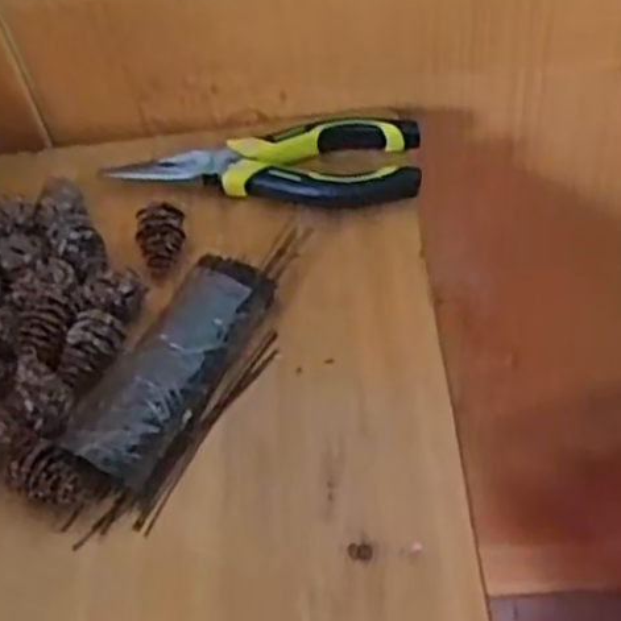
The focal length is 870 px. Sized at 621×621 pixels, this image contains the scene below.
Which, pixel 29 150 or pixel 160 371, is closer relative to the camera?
pixel 160 371

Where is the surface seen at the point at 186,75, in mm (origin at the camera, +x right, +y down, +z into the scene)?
(-65, -124, 454)

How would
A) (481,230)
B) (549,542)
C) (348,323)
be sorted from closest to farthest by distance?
1. (348,323)
2. (481,230)
3. (549,542)

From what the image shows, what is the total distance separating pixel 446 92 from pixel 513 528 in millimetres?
559

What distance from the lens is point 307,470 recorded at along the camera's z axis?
1.107 feet

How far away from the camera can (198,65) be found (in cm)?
44.9

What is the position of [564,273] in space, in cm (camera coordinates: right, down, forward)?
(17.4, -2.5, 59.3)

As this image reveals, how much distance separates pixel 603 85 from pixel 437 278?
0.612 ft

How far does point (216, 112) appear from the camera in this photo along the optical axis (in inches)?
18.63

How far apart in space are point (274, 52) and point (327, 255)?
0.12 m

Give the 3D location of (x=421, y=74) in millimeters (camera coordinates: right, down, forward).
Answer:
(59, -126, 457)

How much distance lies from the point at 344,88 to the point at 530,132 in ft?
0.36

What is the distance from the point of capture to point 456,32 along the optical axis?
435 mm

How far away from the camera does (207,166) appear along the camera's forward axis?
43.3 cm

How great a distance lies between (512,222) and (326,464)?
0.27 m

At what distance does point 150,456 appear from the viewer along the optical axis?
1.098 ft

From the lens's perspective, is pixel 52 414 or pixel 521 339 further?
pixel 521 339

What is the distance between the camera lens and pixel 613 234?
1.824ft

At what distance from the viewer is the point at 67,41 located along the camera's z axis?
43.8 centimetres

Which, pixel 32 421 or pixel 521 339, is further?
pixel 521 339

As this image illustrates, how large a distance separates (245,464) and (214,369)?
4.1cm

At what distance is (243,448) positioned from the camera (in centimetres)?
34.9

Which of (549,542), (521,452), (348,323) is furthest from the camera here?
(549,542)
